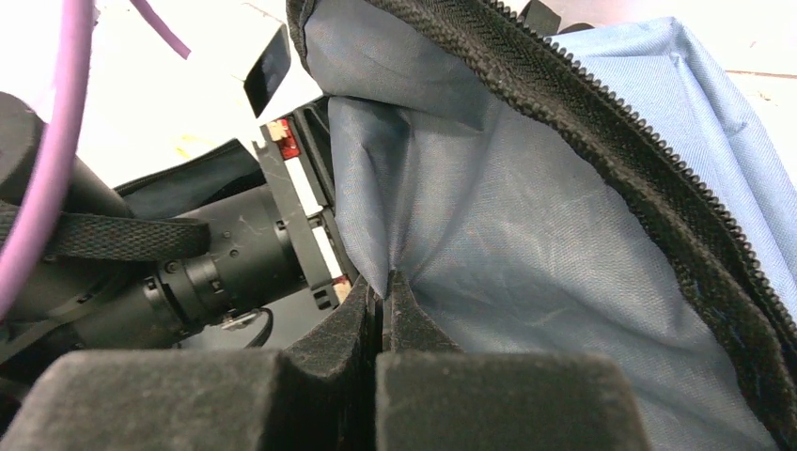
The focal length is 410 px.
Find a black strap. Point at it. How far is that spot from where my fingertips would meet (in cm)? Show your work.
Where the fingertips would meet: pixel (386, 280), depth ≈ 14.9 cm
Black strap: pixel (95, 237), depth ≈ 13.0 cm
Ahead = object depth - fingertip depth = 13.0 - 14.9 = -1.9 cm
Right of the fingertips ≈ -9.4 cm
Down from the fingertips ≈ -1.6 cm
Total distance = √(ahead² + right² + down²) = √((-1.9)² + (-9.4)² + (-1.6)²) = 9.7 cm
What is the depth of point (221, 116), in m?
0.433
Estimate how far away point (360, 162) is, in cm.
15.4
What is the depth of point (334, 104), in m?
0.168
